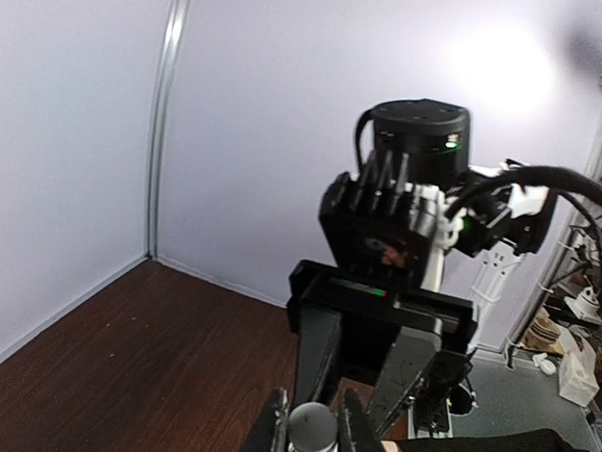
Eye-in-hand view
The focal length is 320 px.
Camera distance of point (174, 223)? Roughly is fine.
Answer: 83 cm from the camera.
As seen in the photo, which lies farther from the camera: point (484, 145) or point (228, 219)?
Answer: It's point (228, 219).
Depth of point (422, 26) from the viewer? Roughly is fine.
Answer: Point (422, 26) sits about 55 cm away.
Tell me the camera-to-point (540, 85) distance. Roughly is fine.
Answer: The camera is 51 cm from point (540, 85).
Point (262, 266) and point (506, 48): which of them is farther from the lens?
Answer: Point (262, 266), by depth.
